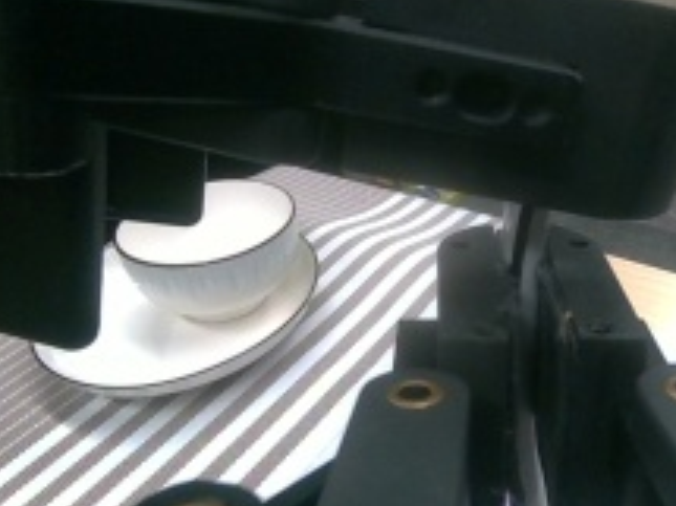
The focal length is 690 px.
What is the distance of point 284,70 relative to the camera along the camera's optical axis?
0.194 feet

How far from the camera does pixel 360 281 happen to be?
0.50m

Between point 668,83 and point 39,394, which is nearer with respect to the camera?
point 668,83

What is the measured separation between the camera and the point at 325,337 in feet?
1.49

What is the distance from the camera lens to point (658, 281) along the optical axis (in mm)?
476

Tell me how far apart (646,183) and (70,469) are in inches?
15.38

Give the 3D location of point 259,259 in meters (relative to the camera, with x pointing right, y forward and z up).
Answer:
(-0.045, 0.427, -0.004)

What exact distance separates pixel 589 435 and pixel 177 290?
14.23 inches

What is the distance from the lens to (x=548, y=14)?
0.06 meters

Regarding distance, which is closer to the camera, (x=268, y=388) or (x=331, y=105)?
(x=331, y=105)

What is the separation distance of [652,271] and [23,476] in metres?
0.42

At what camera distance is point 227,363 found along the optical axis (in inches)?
15.93

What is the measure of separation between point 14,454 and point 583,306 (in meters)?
0.40

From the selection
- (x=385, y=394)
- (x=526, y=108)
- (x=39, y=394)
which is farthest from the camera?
(x=39, y=394)

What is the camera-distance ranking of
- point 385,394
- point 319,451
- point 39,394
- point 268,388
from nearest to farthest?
1. point 385,394
2. point 319,451
3. point 268,388
4. point 39,394

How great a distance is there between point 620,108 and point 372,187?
0.60 m

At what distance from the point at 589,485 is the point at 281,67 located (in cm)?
7.1

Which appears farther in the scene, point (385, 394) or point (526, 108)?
point (385, 394)

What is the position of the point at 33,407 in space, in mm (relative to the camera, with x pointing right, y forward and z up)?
(-180, 447, -92)

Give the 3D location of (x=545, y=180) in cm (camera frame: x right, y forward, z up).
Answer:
(1.9, 6.1, 0.7)

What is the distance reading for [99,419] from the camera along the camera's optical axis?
428mm

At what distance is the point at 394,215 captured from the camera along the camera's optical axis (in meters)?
0.61

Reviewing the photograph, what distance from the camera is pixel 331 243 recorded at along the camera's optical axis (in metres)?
0.55
